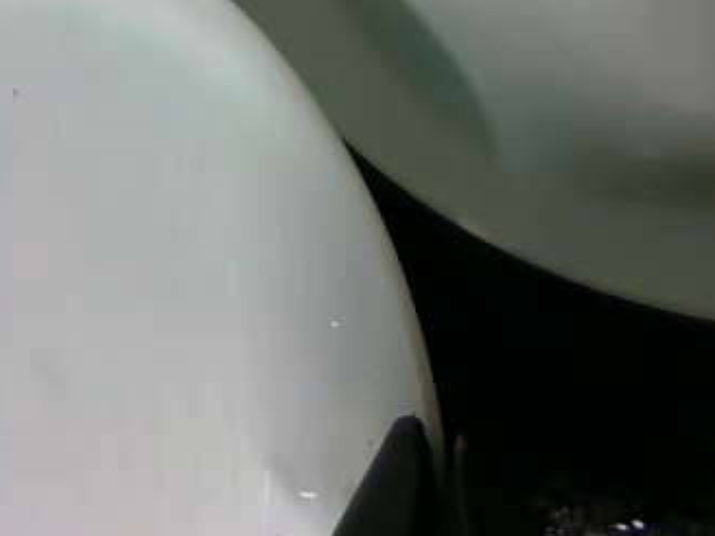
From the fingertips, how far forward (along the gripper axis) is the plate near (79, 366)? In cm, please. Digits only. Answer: 3.4
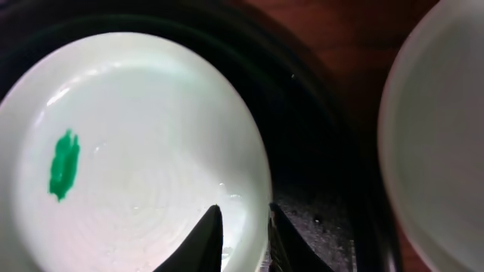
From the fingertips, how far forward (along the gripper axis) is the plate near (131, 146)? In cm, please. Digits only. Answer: 6.0
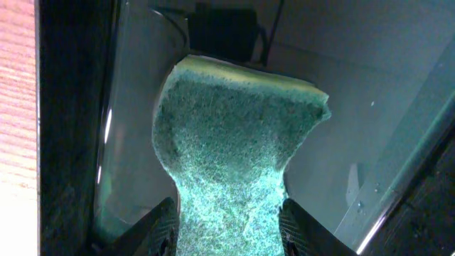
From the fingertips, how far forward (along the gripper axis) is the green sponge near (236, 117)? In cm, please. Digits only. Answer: 1.3
